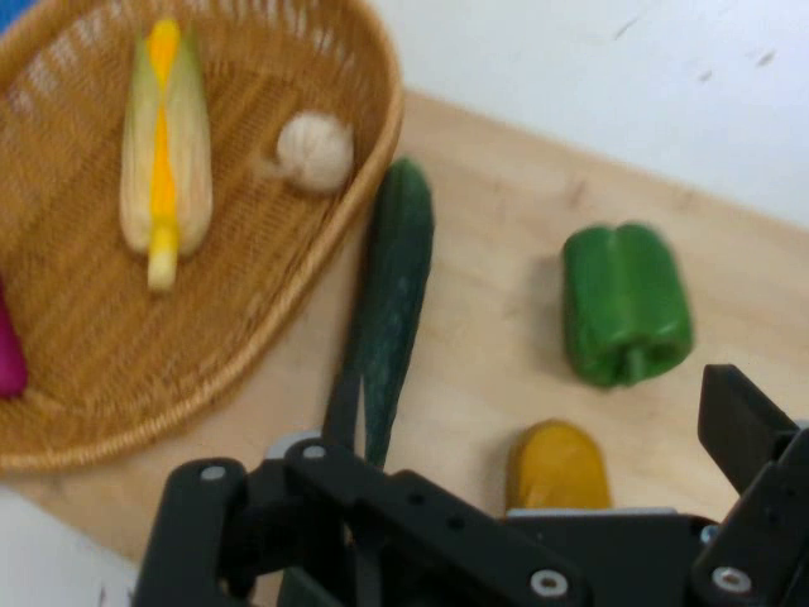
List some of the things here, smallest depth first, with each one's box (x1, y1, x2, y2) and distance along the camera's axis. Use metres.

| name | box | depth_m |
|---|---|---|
| yellow vegetable | [507, 421, 612, 510] | 0.370 |
| green bell pepper | [563, 224, 694, 387] | 0.392 |
| green cucumber | [343, 158, 435, 467] | 0.425 |
| purple eggplant | [0, 285, 28, 398] | 0.437 |
| yellow vegetable | [120, 19, 212, 291] | 0.450 |
| brown wicker basket | [0, 0, 402, 470] | 0.459 |
| white garlic bulb | [257, 111, 354, 195] | 0.467 |

